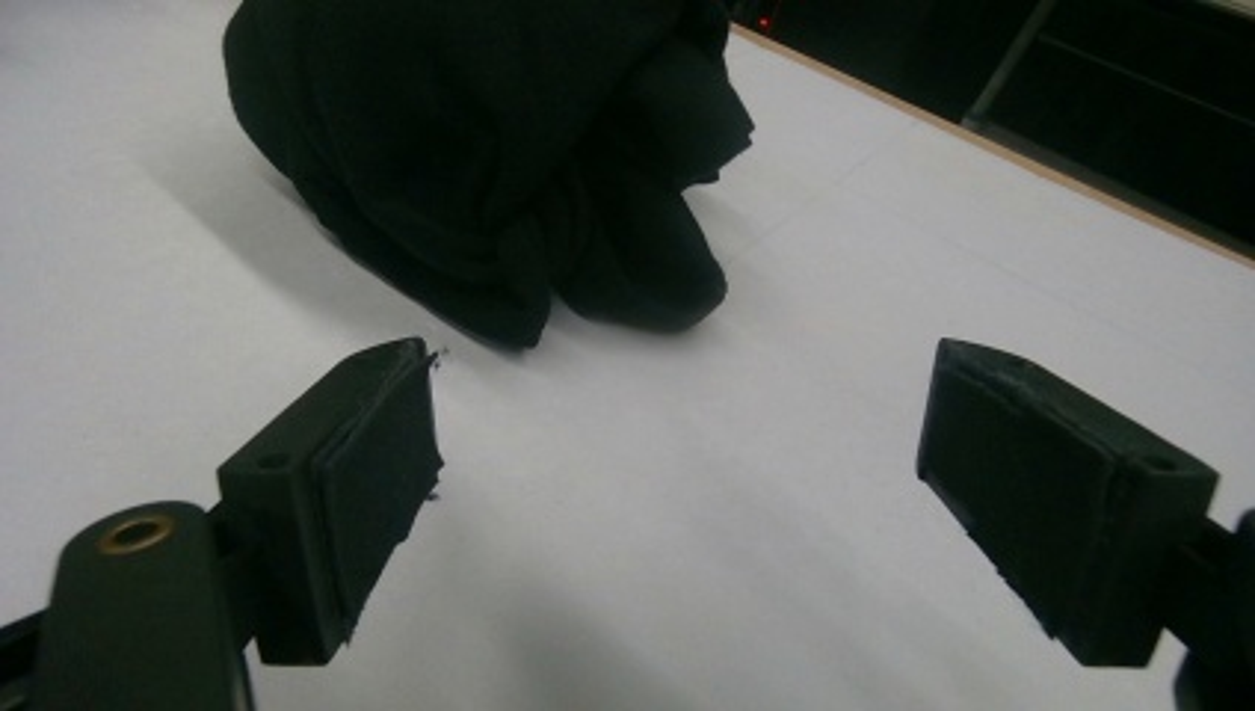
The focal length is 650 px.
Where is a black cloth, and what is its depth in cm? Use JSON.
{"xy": [489, 131], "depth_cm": 15.9}
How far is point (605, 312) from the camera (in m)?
0.198
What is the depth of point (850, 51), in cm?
161.5
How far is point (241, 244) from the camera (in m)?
0.186
